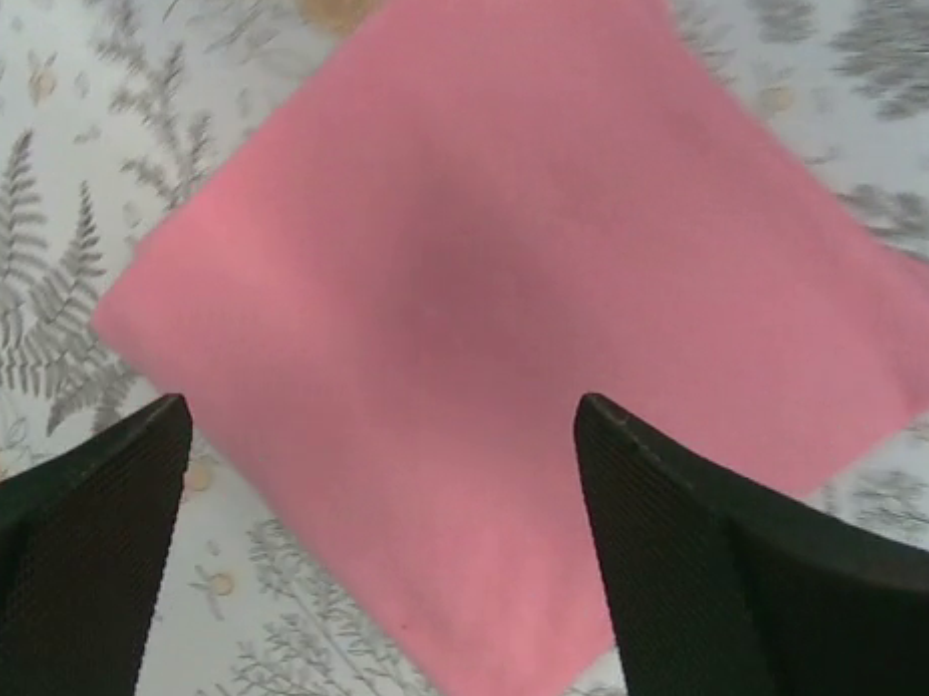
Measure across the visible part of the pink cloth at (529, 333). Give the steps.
Actual size: about 20.9 cm
Endpoints: (309, 546), (752, 118)
Size in the image = sqrt((752 - 309)^2 + (546 - 118)^2) = 616 px
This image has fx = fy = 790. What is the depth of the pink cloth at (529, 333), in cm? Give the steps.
Depth = focal length * actual size / size in the image = 790 * 20.9 / 616 = 26.8 cm
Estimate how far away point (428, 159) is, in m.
0.262
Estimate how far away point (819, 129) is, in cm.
26.1
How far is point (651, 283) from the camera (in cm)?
26.0
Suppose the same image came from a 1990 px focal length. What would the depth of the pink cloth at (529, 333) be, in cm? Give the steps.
Depth = focal length * actual size / size in the image = 1990 * 20.9 / 616 = 67.5 cm
